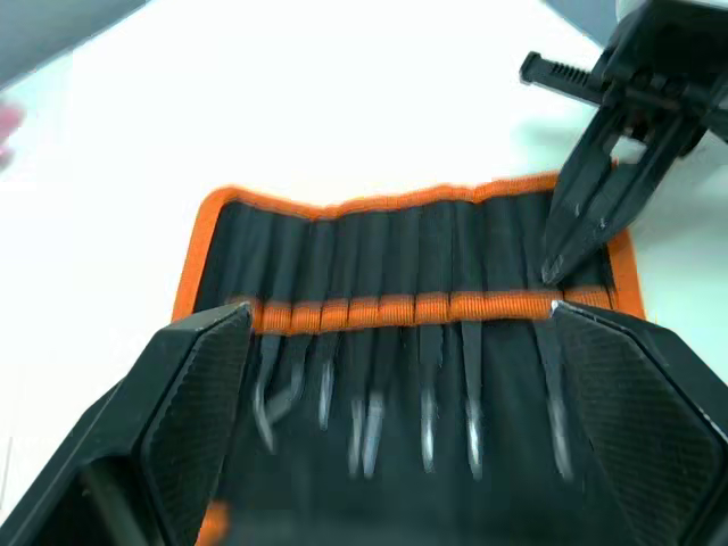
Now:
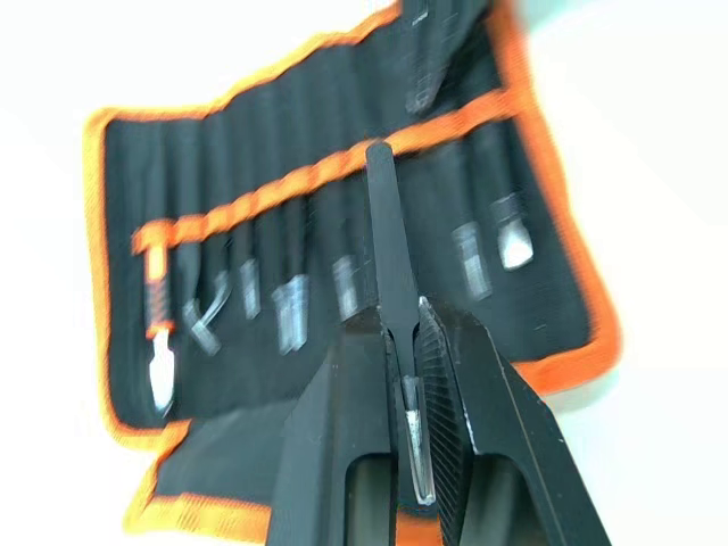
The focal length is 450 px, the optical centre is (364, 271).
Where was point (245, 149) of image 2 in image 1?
[350, 263]
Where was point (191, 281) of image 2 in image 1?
[265, 372]
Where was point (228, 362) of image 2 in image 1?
[283, 463]
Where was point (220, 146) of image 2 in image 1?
[325, 251]
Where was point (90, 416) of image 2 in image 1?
hidden
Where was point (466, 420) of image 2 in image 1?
on the gripper
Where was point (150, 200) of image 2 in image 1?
[246, 281]
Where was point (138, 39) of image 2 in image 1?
[262, 128]
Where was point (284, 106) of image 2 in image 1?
[398, 236]
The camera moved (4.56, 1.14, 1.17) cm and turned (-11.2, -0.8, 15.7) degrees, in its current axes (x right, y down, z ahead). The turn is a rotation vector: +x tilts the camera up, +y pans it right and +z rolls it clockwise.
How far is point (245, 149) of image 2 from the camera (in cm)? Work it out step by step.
Same point in image 1: (350, 263)
Lens distortion: small
Without the rotation = (350, 263) rotated by (11.2, 0.8, -15.7) degrees = (342, 178)
Parallax in x = 342 - 245 = 97 px
Pixels from centre = 342 - 364 = -22 px
Depth = (focal length * move right - pixels from centre * move ahead) / parallax = (450 * 4.56 - (-22) * 1.17) / 97 = (2052 - (-25.74)) / 97 = 2077.74 / 97 = 21.4 cm
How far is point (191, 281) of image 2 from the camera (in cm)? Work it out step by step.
Same point in image 1: (265, 372)
Lens distortion: small
Without the rotation = (265, 372) rotated by (11.2, 0.8, -15.7) degrees = (293, 305)
Parallax in x = 293 - 191 = 102 px
Pixels from centre = 293 - 364 = -71 px
Depth = (focal length * move right - pixels from centre * move ahead) / parallax = (450 * 4.56 - (-71) * 1.17) / 102 = (2052 - (-83.07)) / 102 = 2135.07 / 102 = 20.9 cm
